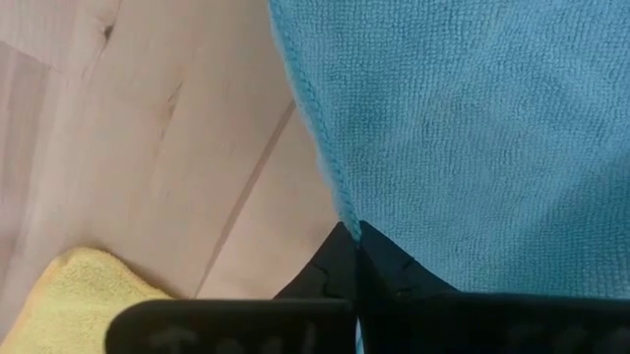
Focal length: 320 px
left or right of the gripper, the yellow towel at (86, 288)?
left
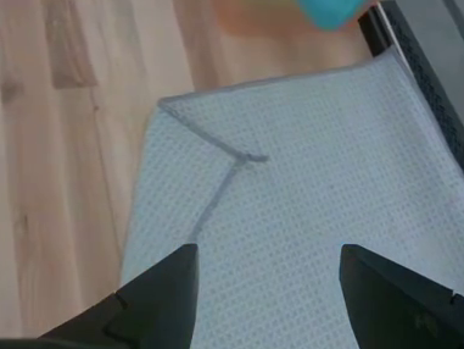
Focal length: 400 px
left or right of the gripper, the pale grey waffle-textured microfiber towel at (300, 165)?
right
